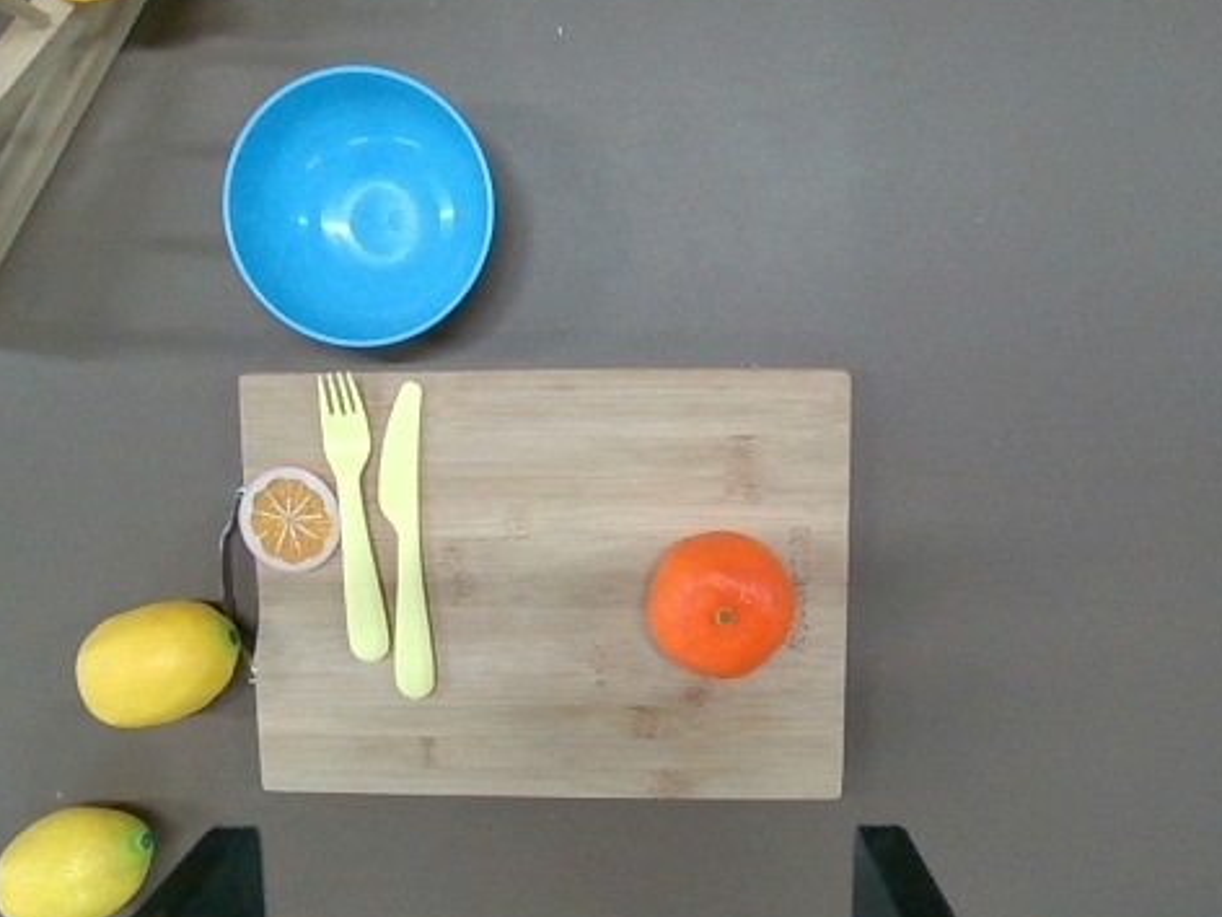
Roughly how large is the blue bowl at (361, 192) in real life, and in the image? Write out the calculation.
True span ≈ 13.3 cm
Edge pixels: (358, 68), (358, 345)
Span in the image = 345 - 68 = 277 px
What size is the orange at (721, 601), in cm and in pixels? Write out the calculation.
True span ≈ 7.3 cm
Edge pixels: (698, 673), (744, 535)
Span in the image = √((744 - 698)² + (673 - 535)²) = 145 px
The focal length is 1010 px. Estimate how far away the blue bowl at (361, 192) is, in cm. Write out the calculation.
Distance = focal length × true span / span in the image = 1010 × 13.3 / 277 = 48.5 cm
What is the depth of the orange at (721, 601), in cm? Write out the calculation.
Distance = focal length × true span / span in the image = 1010 × 7.3 / 145 = 50.8 cm
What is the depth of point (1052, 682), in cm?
55.6
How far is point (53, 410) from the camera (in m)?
0.558
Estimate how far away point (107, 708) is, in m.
0.518
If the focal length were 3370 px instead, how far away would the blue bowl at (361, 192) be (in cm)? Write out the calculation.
Distance = focal length × true span / span in the image = 3370 × 13.3 / 277 = 161.8 cm
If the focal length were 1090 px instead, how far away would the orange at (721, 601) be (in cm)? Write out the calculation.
Distance = focal length × true span / span in the image = 1090 × 7.3 / 145 = 54.9 cm
